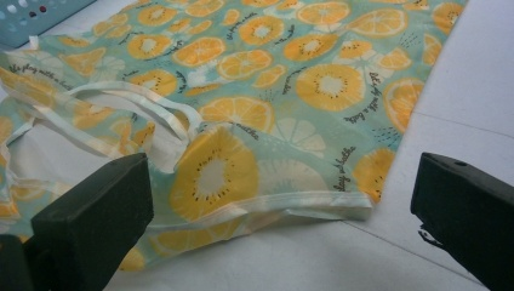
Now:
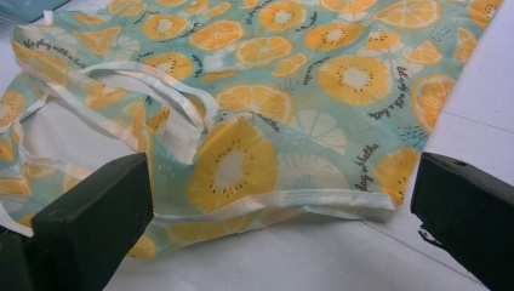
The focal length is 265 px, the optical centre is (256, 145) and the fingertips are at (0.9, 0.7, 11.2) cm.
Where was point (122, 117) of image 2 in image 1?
[109, 135]
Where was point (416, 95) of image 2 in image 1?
[388, 98]
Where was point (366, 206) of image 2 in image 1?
[346, 206]
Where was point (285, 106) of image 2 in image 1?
[266, 115]
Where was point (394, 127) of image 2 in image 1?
[369, 130]
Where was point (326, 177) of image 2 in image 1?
[305, 180]
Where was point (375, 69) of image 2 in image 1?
[349, 76]
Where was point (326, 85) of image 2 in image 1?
[304, 93]
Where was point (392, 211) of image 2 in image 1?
[369, 209]
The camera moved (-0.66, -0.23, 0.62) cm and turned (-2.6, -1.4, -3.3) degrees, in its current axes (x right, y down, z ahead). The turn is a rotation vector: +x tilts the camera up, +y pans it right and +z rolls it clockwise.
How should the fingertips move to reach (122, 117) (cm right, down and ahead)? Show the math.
Same point in image 1: (109, 135)
Lens distortion: small
Corrected for the turn = (109, 135) rotated by (2.6, 1.4, 3.3) degrees = (118, 115)
Disparity in x = 118 - 122 = -4 px, too small to triangulate
Depth by eye ~ 19.3 cm
Right of the camera ~ -9.9 cm
Down from the camera ~ -2.1 cm
Offset = (right, down, depth) - fingertips = (-9.9, -2.1, 19.3) - (0.9, 0.7, 11.2) = (-10.8, -2.8, 8.1) cm
Would closing now pinch that exact spot? no
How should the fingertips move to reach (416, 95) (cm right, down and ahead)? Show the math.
Same point in image 1: (388, 98)
Lens distortion: small
Corrected for the turn = (388, 98) rotated by (2.6, 1.4, 3.3) degrees = (400, 93)
Disparity in x = 400 - 416 = -16 px
Pixels from centre = 400 - 256 = 144 px
Depth = (focal length * move right - pixels from centre * move ahead) / disparity = (265 * (-0.66) - 144 * 0.62) / (-16) = (-174.9 - 89.28) / (-16) = -264.18 / (-16) = 16.5 cm
Right of the camera = (x - centre x) * depth / focal length = (416 - 256) * 16.5 / 265 = 10.0 cm
Down from the camera = (y - centre y) * depth / focal length = (95 - 145) * 16.5 / 265 = -3.1 cm
Offset = (right, down, depth) - fingertips = (10.0, -3.1, 16.5) - (0.9, 0.7, 11.2) = (9.1, -3.8, 5.3) cm
Would closing now pinch that exact spot? no
